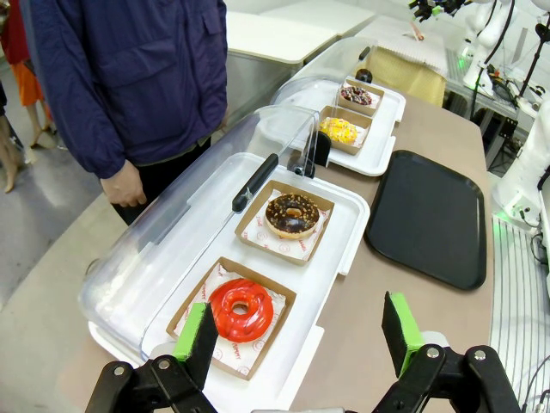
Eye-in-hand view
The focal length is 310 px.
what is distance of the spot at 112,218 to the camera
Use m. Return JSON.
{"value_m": 1.554}
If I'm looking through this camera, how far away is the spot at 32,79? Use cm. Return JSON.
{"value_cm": 165.5}
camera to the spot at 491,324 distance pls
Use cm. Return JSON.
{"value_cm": 57.2}
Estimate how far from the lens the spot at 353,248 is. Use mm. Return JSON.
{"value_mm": 506}
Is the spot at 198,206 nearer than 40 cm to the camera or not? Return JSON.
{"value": false}
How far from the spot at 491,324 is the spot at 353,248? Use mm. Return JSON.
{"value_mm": 435}
